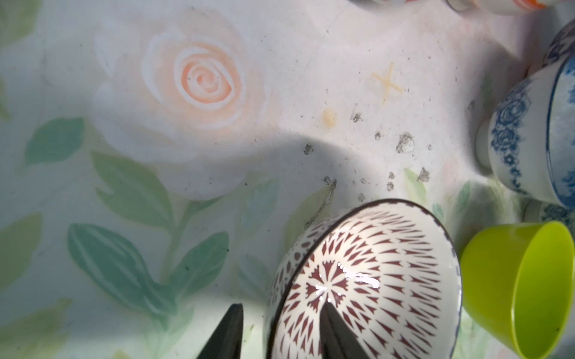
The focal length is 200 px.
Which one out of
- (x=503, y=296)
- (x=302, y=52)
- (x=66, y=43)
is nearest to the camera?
(x=66, y=43)

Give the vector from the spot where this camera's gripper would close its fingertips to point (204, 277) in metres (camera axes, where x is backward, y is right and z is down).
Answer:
(-0.023, -0.045, -0.003)

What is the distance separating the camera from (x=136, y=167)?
104 mm

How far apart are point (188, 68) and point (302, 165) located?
8.5 cm

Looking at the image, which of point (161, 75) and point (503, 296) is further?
point (503, 296)

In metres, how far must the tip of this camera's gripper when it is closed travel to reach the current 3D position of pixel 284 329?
0.027

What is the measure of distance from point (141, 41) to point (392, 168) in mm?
183

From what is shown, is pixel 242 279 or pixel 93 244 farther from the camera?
pixel 242 279

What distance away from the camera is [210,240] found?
119 mm

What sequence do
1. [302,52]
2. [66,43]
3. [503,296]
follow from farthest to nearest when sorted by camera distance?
[503,296], [302,52], [66,43]

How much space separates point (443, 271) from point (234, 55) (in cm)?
16.8

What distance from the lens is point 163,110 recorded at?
107mm

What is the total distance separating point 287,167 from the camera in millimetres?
133

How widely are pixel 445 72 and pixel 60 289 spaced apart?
305 mm

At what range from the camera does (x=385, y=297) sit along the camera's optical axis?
0.131 meters

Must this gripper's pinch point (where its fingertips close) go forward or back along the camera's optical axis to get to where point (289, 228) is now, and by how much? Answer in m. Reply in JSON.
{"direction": "forward", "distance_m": 0.041}

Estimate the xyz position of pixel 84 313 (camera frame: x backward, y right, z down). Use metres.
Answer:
(-0.099, -0.098, 0.056)

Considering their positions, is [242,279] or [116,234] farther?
[242,279]

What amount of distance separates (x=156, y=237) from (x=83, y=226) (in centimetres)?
3.2

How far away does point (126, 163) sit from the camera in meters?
0.102

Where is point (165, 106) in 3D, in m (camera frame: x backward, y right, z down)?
(-0.107, -0.062, -0.043)

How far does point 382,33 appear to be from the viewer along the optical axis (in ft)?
0.507

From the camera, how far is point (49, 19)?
8.9cm

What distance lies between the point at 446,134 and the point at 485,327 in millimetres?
166

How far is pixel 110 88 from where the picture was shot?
9.8 cm

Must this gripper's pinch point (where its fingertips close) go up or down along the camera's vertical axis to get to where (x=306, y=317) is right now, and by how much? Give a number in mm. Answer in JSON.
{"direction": "down", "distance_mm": 24}

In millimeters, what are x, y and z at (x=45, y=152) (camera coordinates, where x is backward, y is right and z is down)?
(-91, -107, -17)
